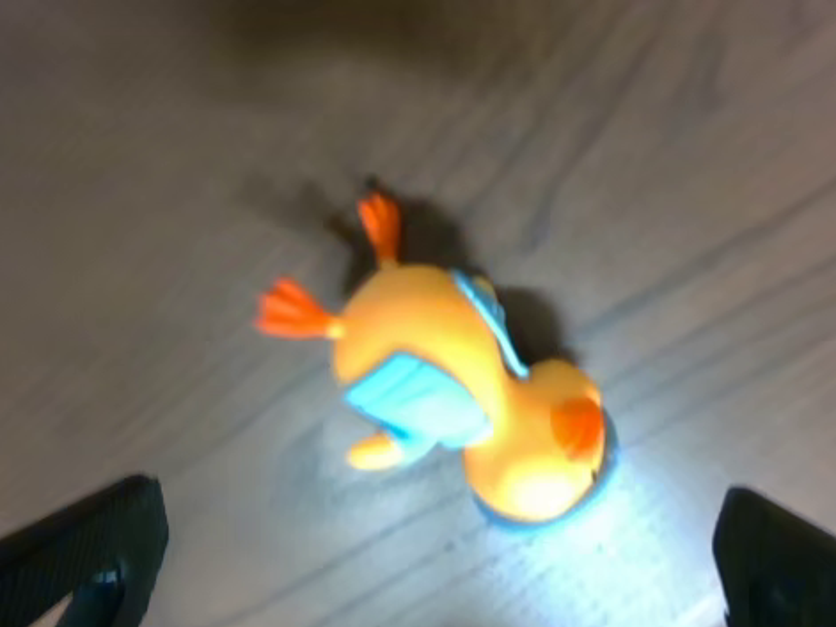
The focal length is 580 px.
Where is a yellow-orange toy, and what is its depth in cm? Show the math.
Pixel: (433, 375)
Edges: (346, 306), (569, 512)
Size in pixels = √((569 - 346)² + (512 - 306)²) = 304 px
True size ≈ 9.3 cm
Distance from the camera = focal length · true size / size in pixels = 580 · 9.3 / 304 = 17.7 cm
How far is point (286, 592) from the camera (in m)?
0.24
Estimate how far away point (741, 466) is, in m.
0.23
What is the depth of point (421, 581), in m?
0.24
